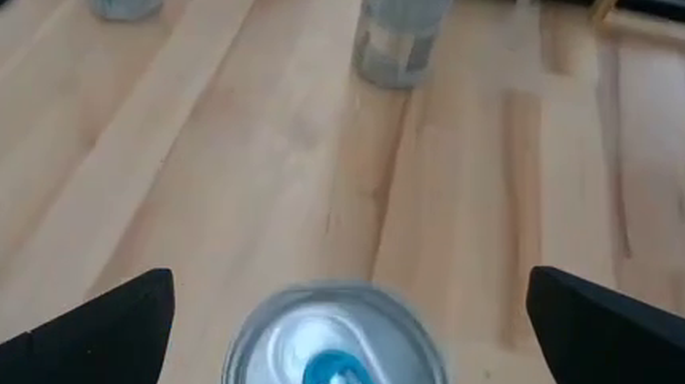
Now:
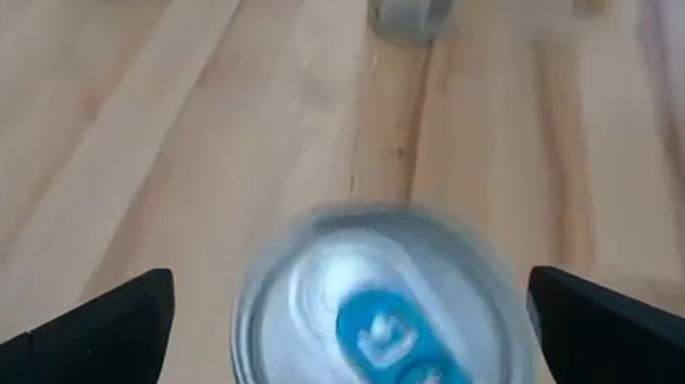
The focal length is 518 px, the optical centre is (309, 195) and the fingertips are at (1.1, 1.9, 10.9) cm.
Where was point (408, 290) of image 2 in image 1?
[361, 355]
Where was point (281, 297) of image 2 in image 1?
[261, 352]
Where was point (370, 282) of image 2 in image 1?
[332, 347]
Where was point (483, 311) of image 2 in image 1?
[419, 374]
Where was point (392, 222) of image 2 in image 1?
[353, 297]
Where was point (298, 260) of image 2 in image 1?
[277, 324]
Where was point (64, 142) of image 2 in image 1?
[64, 166]
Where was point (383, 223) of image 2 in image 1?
[346, 300]
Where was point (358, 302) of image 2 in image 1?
[321, 361]
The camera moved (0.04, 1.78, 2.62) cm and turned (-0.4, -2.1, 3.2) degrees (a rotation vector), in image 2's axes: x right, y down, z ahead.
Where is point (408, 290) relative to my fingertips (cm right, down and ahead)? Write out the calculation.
In image 1: (361, 355)
Lens distortion: small
Without the rotation = (361, 355) rotated by (0.4, 2.1, -3.2) degrees = (389, 348)
Disparity in y = 348 - 290 = 58 px
Pixels from centre = 348 - 195 = 153 px
Depth = (focal length * move down - pixels from centre * move ahead) / disparity = (518 * 1.78 - 153 * 2.62) / 58 = (922.04 - 400.86) / 58 = 521.18 / 58 = 9.0 cm
Right of the camera = (x - centre x) * depth / focal length = (408 - 309) * 9.0 / 518 = 1.7 cm
Down from the camera = (y - centre y) * depth / focal length = (290 - 195) * 9.0 / 518 = 1.7 cm
Offset = (right, down, depth) - fingertips = (1.7, 1.7, 9.0) - (1.1, 1.9, 10.9) = (0.6, -0.2, -1.9) cm
Between the fingers? yes
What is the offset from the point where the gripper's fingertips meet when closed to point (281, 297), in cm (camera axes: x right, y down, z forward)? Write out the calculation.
In image 1: (261, 352)
Lens distortion: small
Without the rotation = (261, 352) rotated by (0.4, 2.1, -3.2) degrees = (289, 350)
Disparity in y = 350 - 297 = 53 px
Pixels from centre = 350 - 195 = 155 px
Depth = (focal length * move down - pixels from centre * move ahead) / disparity = (518 * 1.78 - 155 * 2.62) / 53 = (922.04 - 406.1) / 53 = 515.94 / 53 = 9.7 cm
Right of the camera = (x - centre x) * depth / focal length = (281 - 309) * 9.7 / 518 = -0.5 cm
Down from the camera = (y - centre y) * depth / focal length = (297 - 195) * 9.7 / 518 = 1.9 cm
Offset = (right, down, depth) - fingertips = (-0.5, 1.9, 9.7) - (1.1, 1.9, 10.9) = (-1.6, 0.0, -1.2) cm
Between the fingers? yes
